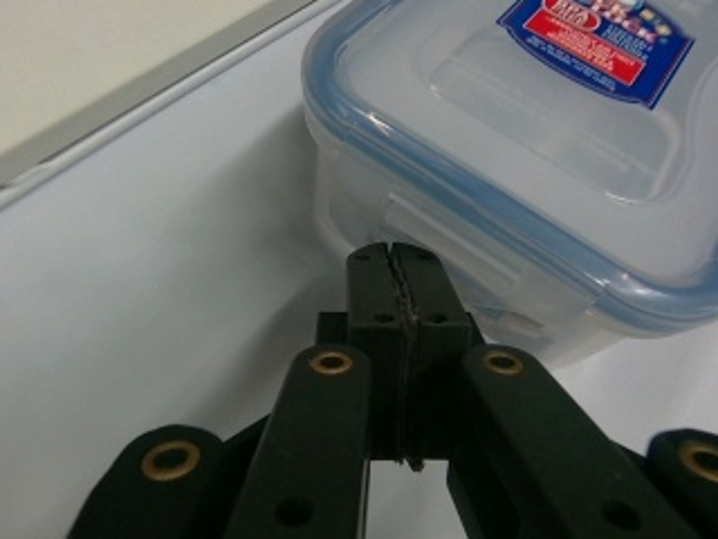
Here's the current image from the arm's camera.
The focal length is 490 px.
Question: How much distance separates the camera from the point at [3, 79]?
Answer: Roughly 12.9 cm.

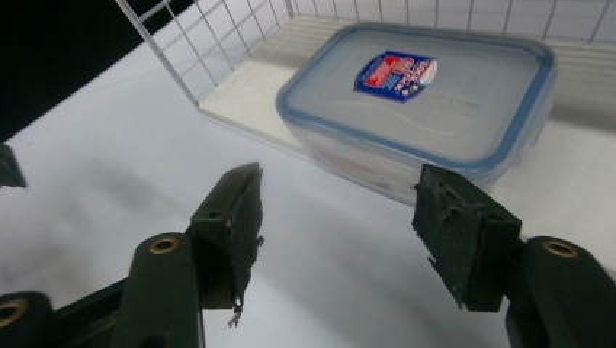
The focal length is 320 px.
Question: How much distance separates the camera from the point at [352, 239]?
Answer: Roughly 18.8 cm.

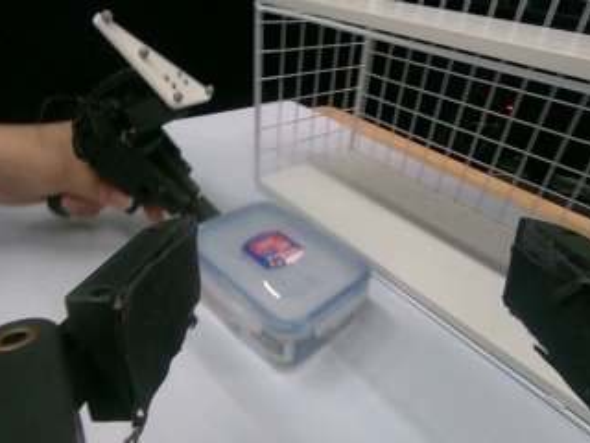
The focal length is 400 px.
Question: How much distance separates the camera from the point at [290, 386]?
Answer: Roughly 25.3 cm.

